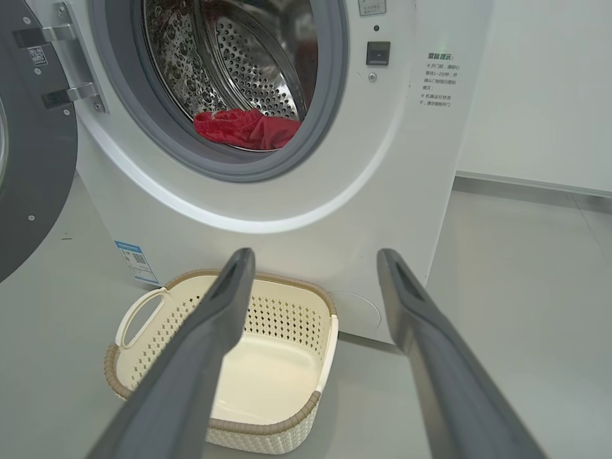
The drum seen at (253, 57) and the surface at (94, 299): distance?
It's about 61.2 cm.

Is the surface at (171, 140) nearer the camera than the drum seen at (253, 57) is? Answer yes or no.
yes

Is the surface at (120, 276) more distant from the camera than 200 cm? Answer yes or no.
no

